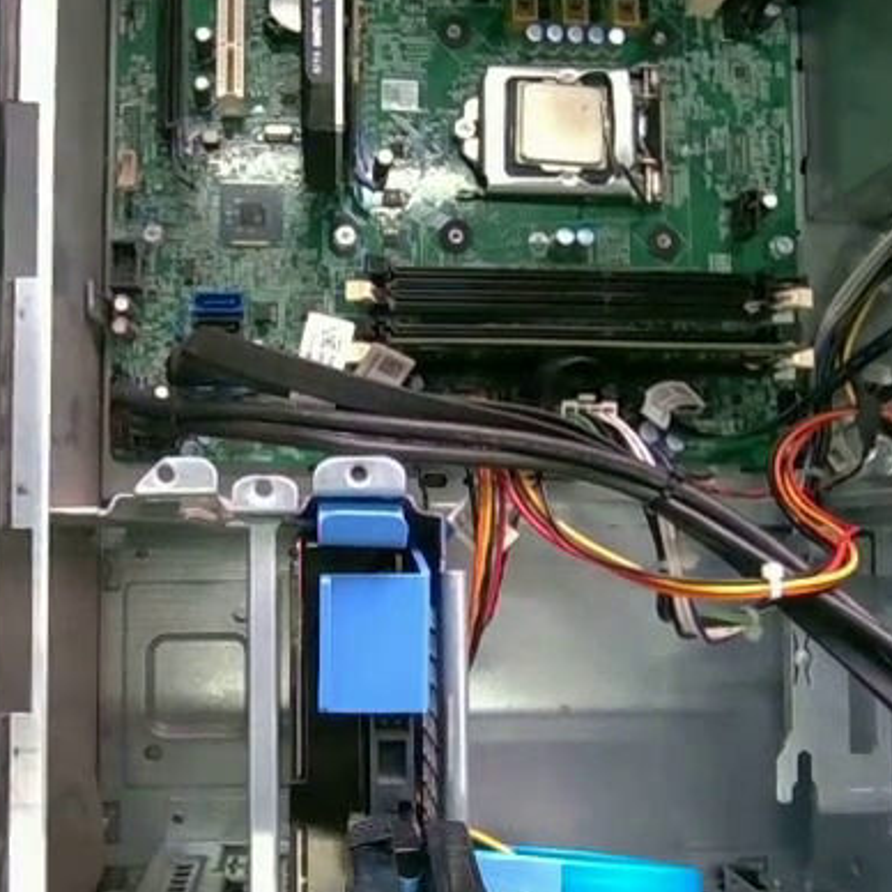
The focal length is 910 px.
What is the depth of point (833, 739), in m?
0.28
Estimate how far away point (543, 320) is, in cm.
31.7
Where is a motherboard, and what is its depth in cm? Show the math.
Location: (449, 164)
Edges: (111, 200), (794, 200)
Apparent size = 794 − 111 = 683 px
True size ≈ 24.5 cm
Distance from the camera = focal length × true size ÷ apparent size = 910 × 24.5 ÷ 683 = 32.6 cm
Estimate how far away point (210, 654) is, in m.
0.32
